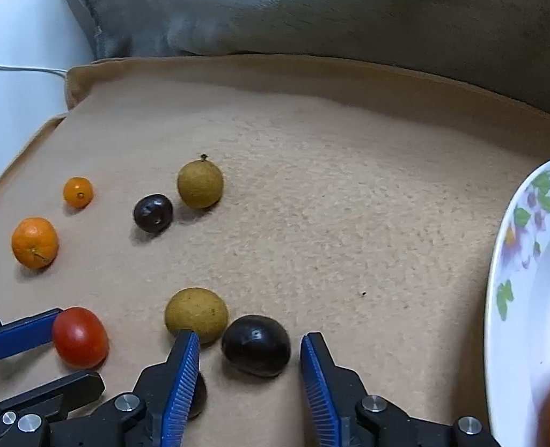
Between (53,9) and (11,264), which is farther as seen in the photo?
(53,9)

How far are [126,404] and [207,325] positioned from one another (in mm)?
62

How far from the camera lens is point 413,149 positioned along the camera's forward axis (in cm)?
16.8

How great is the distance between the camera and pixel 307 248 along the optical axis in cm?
15.3

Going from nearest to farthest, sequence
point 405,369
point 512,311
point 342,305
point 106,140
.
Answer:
point 512,311, point 405,369, point 342,305, point 106,140

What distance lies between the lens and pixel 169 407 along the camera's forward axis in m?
0.071

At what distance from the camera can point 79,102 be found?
0.333 m

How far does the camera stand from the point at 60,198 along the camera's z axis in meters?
0.234

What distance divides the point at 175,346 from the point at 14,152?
1.172 feet

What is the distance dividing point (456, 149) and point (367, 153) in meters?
0.052

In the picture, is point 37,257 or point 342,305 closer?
point 342,305

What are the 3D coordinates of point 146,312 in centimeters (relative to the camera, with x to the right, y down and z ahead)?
(-6.5, 4.4, 15.5)

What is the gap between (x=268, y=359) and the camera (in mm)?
114

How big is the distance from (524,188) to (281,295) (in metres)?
0.117

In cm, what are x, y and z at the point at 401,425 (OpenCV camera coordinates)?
(3.2, 4.8, 6.5)

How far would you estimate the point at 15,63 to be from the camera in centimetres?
25.5

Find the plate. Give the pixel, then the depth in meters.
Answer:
[507, 294], 0.093 meters

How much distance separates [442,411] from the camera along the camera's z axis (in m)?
0.098

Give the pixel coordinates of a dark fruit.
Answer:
(198, 396)
